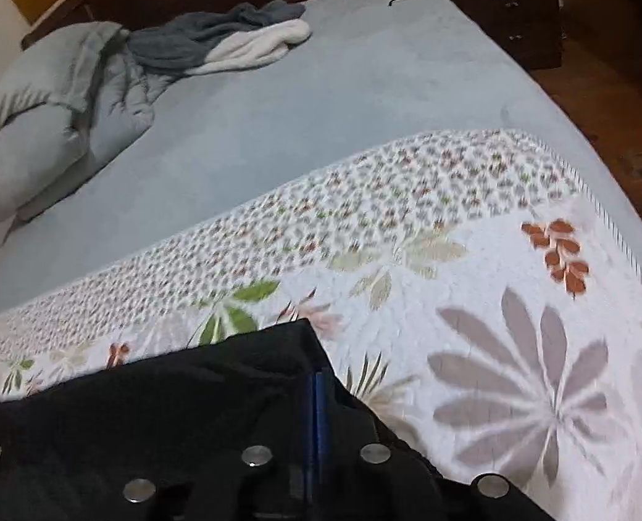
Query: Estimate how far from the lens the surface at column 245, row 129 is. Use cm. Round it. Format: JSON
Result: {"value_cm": 74}
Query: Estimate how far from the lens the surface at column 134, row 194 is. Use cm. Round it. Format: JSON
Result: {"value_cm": 80}
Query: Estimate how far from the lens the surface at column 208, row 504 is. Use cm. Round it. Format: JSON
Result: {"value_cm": 6}
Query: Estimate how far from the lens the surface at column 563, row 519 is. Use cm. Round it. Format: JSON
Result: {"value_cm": 19}
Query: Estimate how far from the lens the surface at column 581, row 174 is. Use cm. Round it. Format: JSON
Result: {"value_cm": 38}
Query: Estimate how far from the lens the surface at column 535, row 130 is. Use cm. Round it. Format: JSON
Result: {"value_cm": 45}
